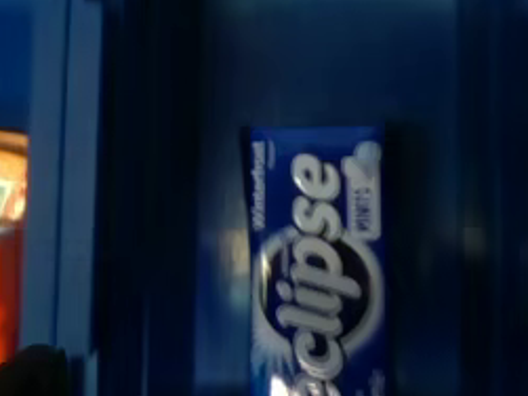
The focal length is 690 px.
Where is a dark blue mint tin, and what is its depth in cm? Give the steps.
Pixel: (314, 165)
Edges: (253, 288), (386, 285)
Size in pixels = √((386 - 253)² + (288 - 285)²) = 133 px
True size ≈ 3.1 cm
Distance from the camera = focal length × true size / size in pixels = 690 × 3.1 / 133 = 16.1 cm
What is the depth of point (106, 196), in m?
0.14
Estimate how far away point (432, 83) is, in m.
0.21
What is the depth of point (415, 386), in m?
0.20
